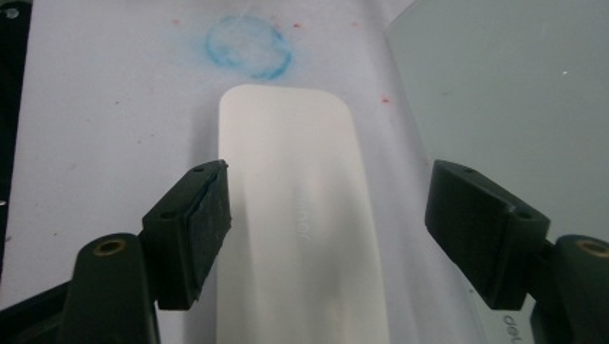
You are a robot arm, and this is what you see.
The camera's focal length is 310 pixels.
[request] Give the depth of the surface at (589, 252) relative to the camera. Roughly is fine.
[reply] 60 mm
[request] At what distance from the camera does the surface at (501, 102) appear? Roughly is fine.
[reply] 147 mm
[request] how far away is the surface at (211, 297) from the surface at (501, 102)
Roughly is fine.
[reply] 158 mm
[request] Distance from camera: which is greater, the surface at (29, 294) or the surface at (483, 320)?
[reply] the surface at (483, 320)
[request] Compute the depth of the surface at (477, 17) in camera coordinates. Roughly is fine.
[reply] 159 mm
[request] Give me the direct distance from the surface at (483, 320) to the surface at (351, 129). Roughly is fine.
[reply] 114 mm
[request] At what distance from the camera does the surface at (351, 129) appear? Roughly is fine.
[reply] 173 mm
